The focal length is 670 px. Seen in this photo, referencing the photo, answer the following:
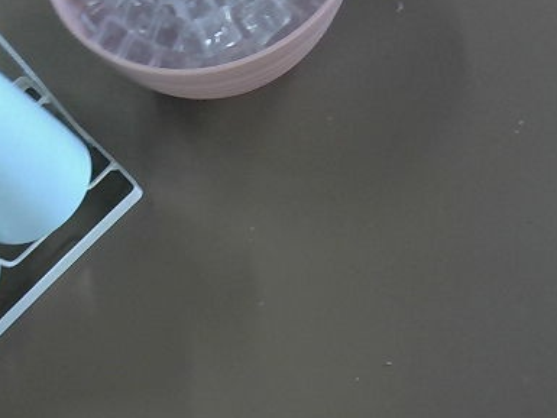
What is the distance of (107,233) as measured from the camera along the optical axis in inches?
18.37

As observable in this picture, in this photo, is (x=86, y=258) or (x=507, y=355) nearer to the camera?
(x=507, y=355)

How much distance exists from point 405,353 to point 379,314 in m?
0.030

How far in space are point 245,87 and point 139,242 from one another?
128 millimetres

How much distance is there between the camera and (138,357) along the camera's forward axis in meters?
0.436

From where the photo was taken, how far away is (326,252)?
44.7 cm

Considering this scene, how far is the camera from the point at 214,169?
18.68 inches

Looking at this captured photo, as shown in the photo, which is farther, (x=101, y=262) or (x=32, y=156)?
(x=101, y=262)

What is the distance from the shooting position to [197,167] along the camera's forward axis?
47.7cm

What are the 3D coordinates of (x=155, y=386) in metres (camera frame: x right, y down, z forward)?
(-0.080, 0.116, 0.429)

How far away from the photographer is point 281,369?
16.71 inches

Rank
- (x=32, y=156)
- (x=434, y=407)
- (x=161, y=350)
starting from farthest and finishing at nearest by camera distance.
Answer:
(x=161, y=350)
(x=434, y=407)
(x=32, y=156)

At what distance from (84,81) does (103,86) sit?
1.5cm

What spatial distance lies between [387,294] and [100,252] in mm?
197

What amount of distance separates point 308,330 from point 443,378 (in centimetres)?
8.9

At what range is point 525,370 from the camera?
0.410 m

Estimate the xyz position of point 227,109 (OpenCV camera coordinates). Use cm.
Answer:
(-3.6, -7.1, 48.9)

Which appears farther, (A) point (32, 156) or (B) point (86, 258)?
(B) point (86, 258)

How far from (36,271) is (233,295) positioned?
139 millimetres

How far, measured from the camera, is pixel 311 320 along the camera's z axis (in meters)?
0.433

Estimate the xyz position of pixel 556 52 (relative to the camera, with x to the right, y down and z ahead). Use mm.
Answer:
(191, -107, 478)

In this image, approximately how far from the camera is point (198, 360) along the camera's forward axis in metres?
0.431

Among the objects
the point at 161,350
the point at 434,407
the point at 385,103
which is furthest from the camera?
the point at 385,103
